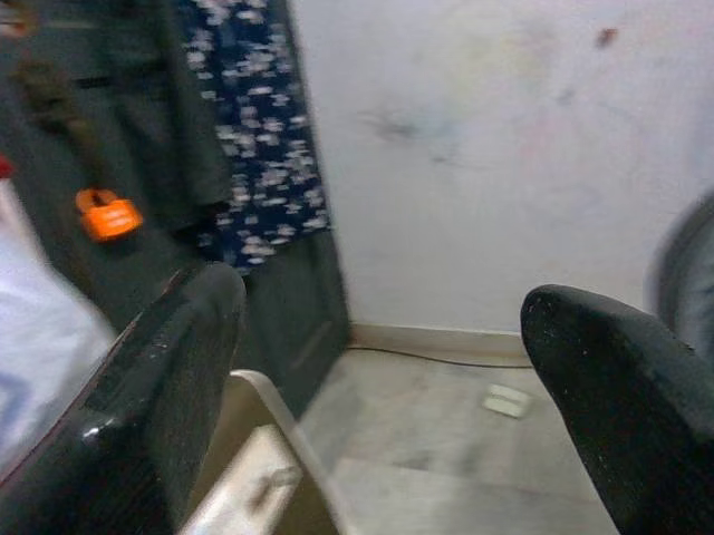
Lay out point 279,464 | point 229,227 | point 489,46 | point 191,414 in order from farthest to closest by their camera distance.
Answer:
point 489,46
point 229,227
point 279,464
point 191,414

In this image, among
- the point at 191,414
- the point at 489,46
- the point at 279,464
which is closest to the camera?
the point at 191,414

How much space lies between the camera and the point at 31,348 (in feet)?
1.018

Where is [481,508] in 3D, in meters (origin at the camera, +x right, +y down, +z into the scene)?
(0.242, 0.484, 0.905)

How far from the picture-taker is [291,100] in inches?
39.65

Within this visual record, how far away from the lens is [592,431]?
0.077 metres

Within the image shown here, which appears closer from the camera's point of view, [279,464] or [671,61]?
[279,464]

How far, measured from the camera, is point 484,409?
113.1 centimetres

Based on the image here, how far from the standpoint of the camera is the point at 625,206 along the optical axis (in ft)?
3.443

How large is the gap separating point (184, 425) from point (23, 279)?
13.71 inches

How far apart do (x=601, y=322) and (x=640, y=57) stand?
1107 mm

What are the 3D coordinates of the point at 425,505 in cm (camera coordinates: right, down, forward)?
(13.3, 48.8, 92.6)

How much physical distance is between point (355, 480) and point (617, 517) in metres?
1.030

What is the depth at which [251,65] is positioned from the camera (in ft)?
3.019

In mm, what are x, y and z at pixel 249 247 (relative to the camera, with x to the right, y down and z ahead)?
(-223, -39, 910)

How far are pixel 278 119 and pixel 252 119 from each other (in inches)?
2.82

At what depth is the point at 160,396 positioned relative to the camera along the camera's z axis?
0.200 feet

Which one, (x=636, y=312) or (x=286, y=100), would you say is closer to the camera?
(x=636, y=312)

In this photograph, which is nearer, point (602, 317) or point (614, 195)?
point (602, 317)

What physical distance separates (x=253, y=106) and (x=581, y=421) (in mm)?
977

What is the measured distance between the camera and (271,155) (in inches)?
39.76

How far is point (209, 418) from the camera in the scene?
8.5cm

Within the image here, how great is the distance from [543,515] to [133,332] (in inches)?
39.79
